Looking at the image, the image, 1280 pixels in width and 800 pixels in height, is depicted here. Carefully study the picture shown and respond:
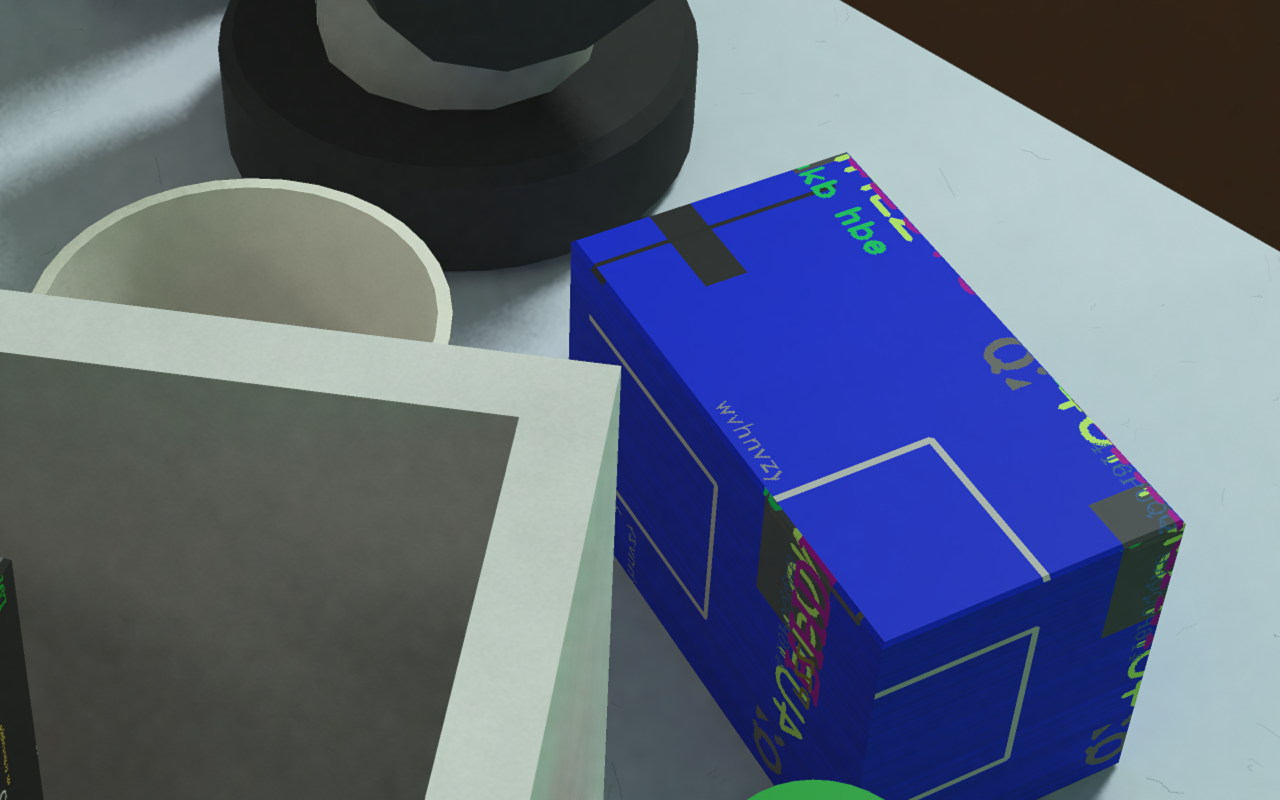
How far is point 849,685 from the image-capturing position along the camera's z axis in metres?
0.48

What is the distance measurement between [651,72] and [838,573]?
218 mm

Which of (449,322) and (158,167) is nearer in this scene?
(449,322)

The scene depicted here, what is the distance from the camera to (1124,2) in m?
0.97

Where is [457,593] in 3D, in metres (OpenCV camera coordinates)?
(-0.030, 0.032, 0.409)

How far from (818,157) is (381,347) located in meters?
0.32

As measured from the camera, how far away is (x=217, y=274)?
0.56m

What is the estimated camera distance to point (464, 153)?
0.63 metres

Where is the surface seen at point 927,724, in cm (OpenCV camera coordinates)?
(5.7, 6.4, 49.3)

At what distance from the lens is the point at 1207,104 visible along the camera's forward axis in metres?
0.97

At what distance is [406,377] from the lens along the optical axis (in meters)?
0.38

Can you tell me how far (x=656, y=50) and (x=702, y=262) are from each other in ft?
0.46

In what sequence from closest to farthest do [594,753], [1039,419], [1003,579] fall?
1. [594,753]
2. [1003,579]
3. [1039,419]

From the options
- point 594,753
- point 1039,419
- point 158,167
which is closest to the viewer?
point 594,753

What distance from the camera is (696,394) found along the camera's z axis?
51.1cm

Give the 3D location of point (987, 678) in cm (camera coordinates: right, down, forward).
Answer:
(6.8, 5.5, 49.3)

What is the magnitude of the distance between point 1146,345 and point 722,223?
147 millimetres

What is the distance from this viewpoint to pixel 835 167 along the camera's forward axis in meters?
0.56

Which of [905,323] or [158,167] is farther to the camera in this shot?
[158,167]

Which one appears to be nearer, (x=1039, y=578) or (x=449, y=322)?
(x=1039, y=578)

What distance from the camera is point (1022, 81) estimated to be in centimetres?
103.4

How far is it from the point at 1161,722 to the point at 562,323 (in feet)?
0.60

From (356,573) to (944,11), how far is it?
2.253ft
